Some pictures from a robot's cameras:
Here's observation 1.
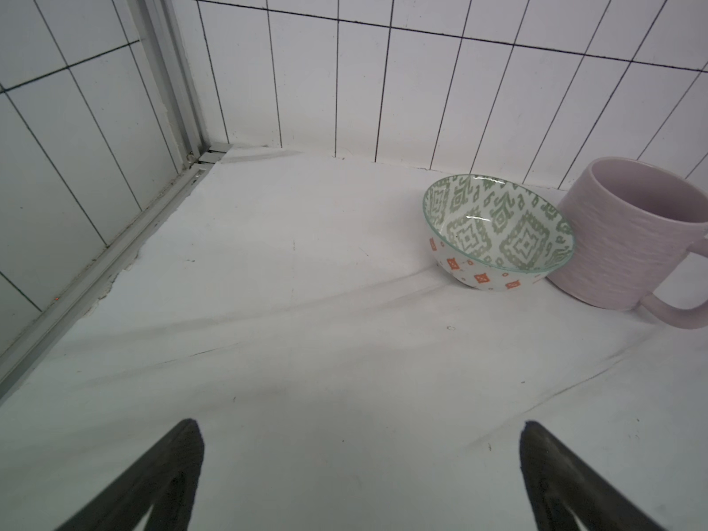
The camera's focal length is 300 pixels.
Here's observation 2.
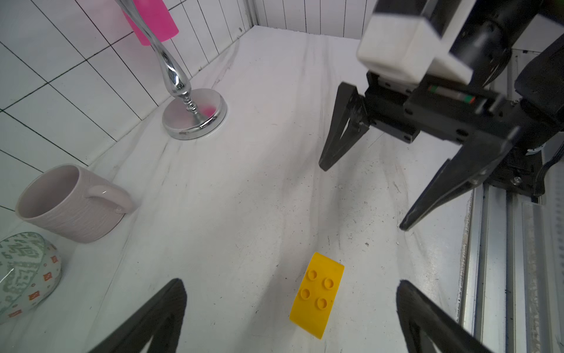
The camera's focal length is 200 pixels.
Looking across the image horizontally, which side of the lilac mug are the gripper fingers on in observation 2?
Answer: Right
